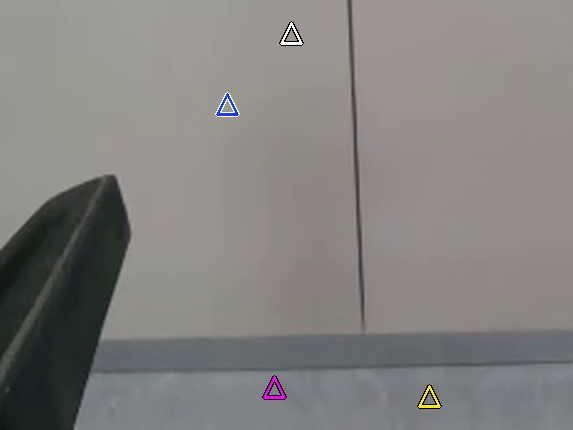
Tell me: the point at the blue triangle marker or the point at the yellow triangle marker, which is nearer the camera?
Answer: The point at the blue triangle marker.
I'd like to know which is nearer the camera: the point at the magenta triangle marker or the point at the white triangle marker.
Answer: The point at the white triangle marker.
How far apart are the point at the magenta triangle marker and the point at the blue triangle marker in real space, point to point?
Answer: 42.4 centimeters.
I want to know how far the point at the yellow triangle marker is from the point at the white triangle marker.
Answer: 50.7 centimeters.
